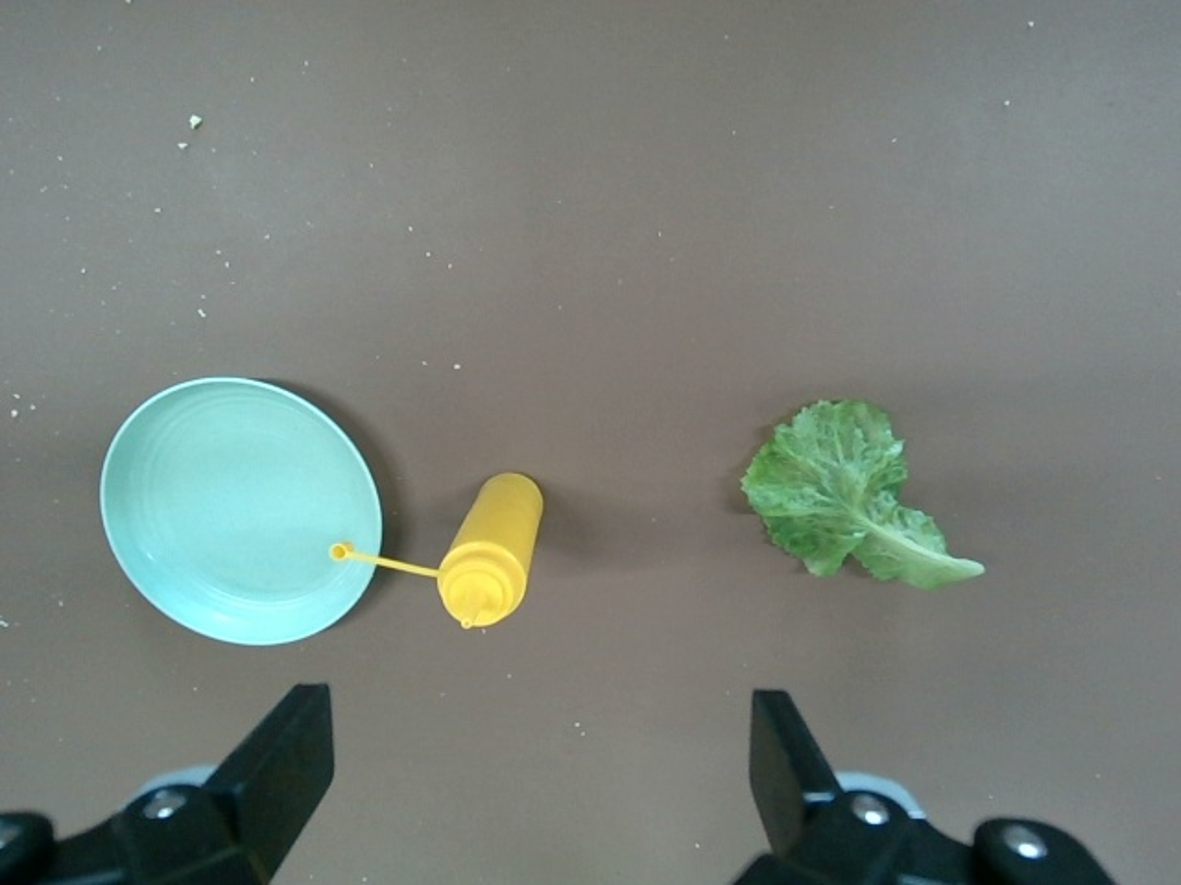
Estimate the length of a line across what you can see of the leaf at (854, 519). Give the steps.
True span ≈ 13.9 cm
Endpoints: (791, 417), (892, 579)
Span in the image = √((892 - 791)² + (579 - 417)²) = 191 px
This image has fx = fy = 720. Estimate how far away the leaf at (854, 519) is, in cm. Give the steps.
Depth = focal length × true span / span in the image = 720 × 13.9 / 191 = 52.4 cm
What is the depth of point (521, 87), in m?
0.45
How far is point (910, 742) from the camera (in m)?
0.56
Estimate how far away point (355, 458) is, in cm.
48.9
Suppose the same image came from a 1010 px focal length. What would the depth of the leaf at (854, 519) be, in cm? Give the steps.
Depth = focal length × true span / span in the image = 1010 × 13.9 / 191 = 73.5 cm
